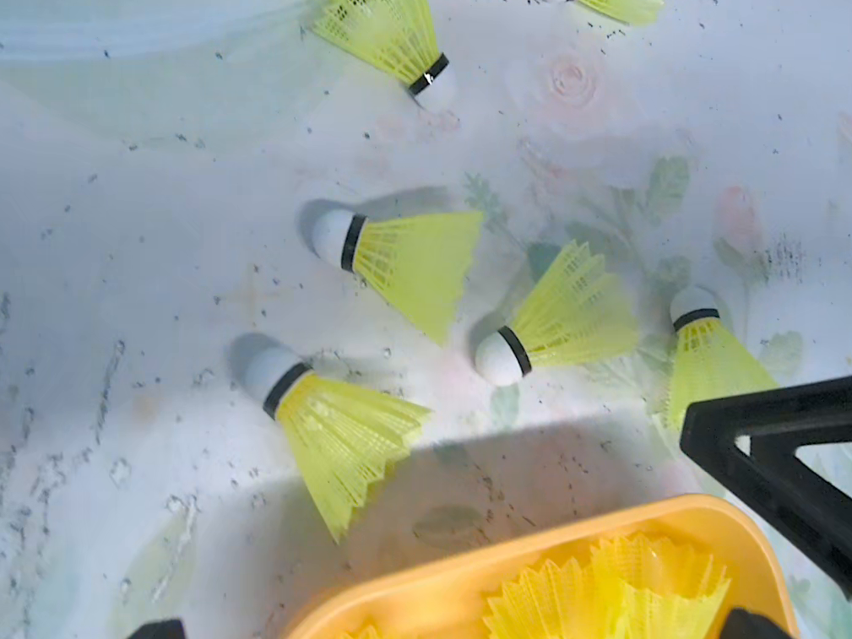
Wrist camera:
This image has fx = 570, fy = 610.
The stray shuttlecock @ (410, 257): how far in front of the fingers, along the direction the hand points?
18.4 cm

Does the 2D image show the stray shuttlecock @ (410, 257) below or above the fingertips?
above

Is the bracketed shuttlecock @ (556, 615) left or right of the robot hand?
right

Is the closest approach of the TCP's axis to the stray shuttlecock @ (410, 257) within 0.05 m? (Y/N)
Y

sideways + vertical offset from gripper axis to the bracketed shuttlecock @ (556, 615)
right 4.6 cm; down 14.1 cm

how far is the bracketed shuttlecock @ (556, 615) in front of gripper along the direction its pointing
10.2 cm

